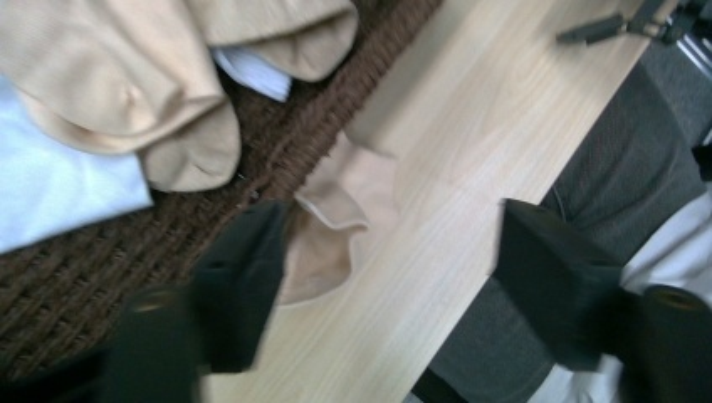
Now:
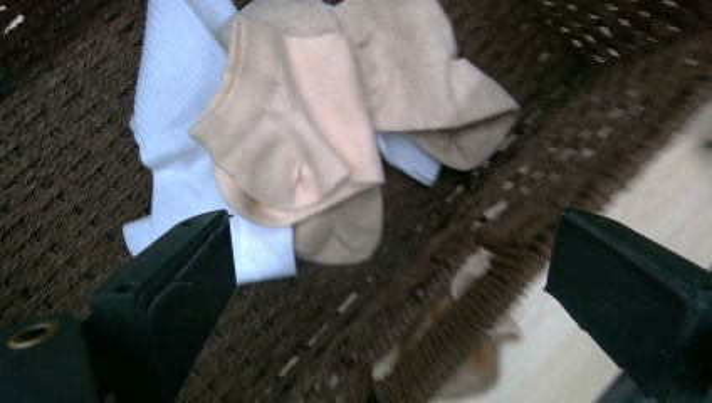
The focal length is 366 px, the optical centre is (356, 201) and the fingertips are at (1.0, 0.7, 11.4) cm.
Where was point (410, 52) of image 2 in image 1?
out of view
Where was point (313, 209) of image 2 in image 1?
[154, 133]
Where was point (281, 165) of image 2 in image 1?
[103, 87]
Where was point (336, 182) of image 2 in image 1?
[165, 98]
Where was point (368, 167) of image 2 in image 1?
[201, 81]
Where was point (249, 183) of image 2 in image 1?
[64, 108]
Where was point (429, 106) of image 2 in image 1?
[257, 12]
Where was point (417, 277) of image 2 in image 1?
[258, 184]
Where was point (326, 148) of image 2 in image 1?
[147, 64]
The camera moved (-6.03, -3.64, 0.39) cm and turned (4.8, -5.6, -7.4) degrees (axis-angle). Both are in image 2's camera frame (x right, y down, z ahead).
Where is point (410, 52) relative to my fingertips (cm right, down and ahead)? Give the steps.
Same point in image 1: out of view, so can't triangulate
Depth by eye ≈ 20.2 cm
Right of the camera = (x − centre x) × depth ÷ focal length = (410 − 356) × 20.2 ÷ 366 = 3.0 cm
Down from the camera = (y − centre y) × depth ÷ focal length = (52 − 201) × 20.2 ÷ 366 = -8.2 cm
From the fingertips = (right, down, depth) − fingertips = (3.0, -8.2, 20.2) − (1.0, 0.7, 11.4) = (2.0, -8.9, 8.8) cm
Is that point where the fingertips would close? no
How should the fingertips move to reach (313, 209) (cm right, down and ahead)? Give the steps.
Same point in image 1: (154, 133)
Lens distortion: small
Corrected for the turn = (154, 133) rotated by (-4.8, 5.6, 7.4) degrees = (208, 145)
Shift in x = 208 − 313 = -105 px
Pixels from centre = 208 − 356 = -148 px
Depth = (focal length × move right − pixels from centre × move ahead) ÷ shift = (366 × (-6.03) − (-148) × 0.39) ÷ (-105) = (-2206.98 − (-57.72)) ÷ (-105) = -2149.26 ÷ (-105) = 20.5 cm
Right of the camera = (x − centre x) × depth ÷ focal length = (313 − 356) × 20.5 ÷ 366 = -2.4 cm
Down from the camera = (y − centre y) × depth ÷ focal length = (209 − 201) × 20.5 ÷ 366 = 0.4 cm
From the fingertips = (right, down, depth) − fingertips = (-2.4, 0.4, 20.5) − (1.0, 0.7, 11.4) = (-3.4, -0.3, 9.1) cm
Is that point where the fingertips would close? no
